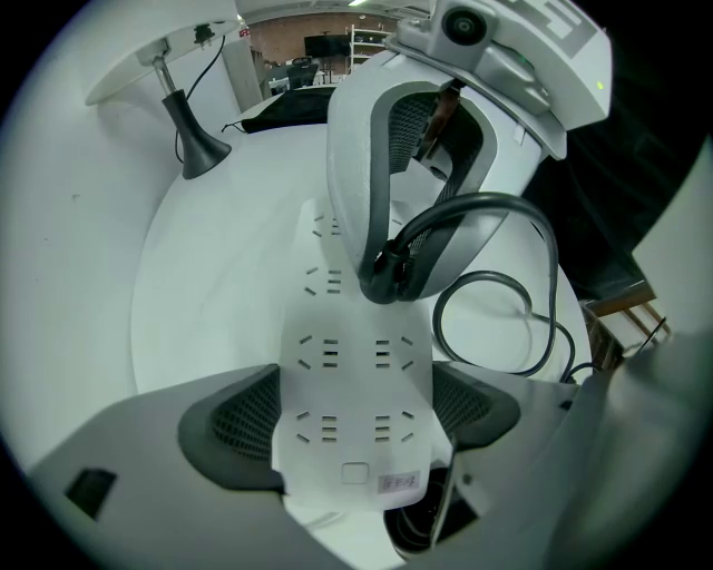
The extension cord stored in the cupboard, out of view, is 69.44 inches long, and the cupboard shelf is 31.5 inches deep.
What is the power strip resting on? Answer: The power strip is resting on a white table.
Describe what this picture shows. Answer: A fisheye view shows a gripper over a white power strip on a white table, with a white and grey device, a black cable and a room in the background.
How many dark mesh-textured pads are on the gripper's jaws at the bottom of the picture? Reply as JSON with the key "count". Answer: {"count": 2}
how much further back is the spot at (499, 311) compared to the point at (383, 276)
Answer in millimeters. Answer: by 54 mm
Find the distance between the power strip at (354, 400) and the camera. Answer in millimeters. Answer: 82 mm or so.
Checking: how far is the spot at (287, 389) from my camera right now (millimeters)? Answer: 61 mm or so.
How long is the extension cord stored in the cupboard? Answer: The extension cord in the cupboard is 69.44 inches long.
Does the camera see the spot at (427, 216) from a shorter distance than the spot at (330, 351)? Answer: Yes.
